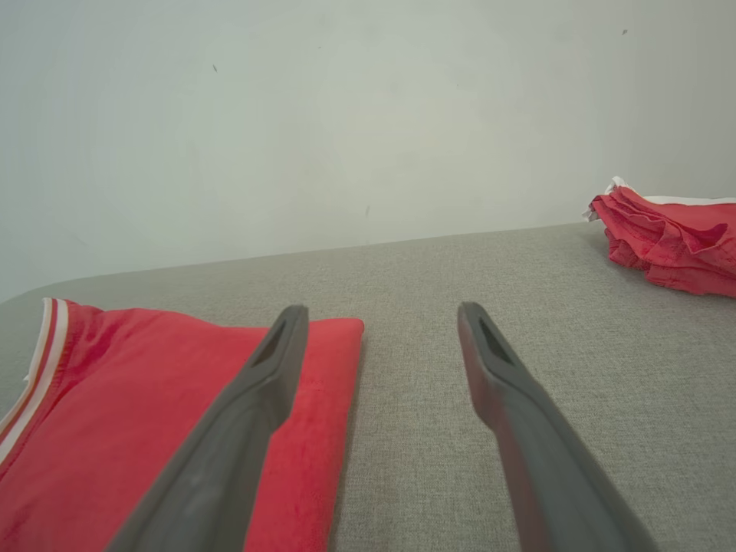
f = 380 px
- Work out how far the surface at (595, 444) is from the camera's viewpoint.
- Approximately 0.177 m
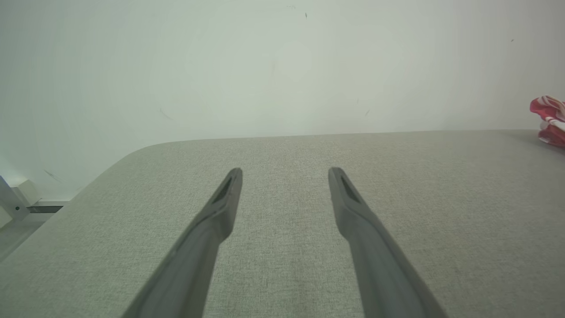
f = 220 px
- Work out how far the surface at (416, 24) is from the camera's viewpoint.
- Approximately 0.531 m
